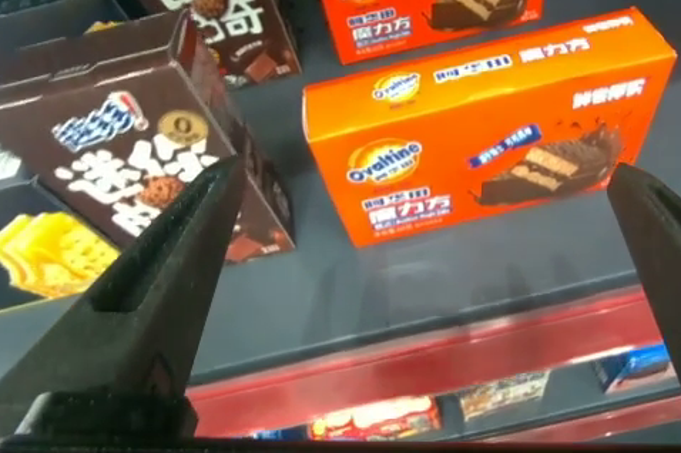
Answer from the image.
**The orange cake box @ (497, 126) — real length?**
approximately 17.5 cm

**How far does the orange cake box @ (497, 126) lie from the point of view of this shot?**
approximately 23.2 cm

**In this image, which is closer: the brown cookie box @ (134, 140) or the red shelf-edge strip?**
the brown cookie box

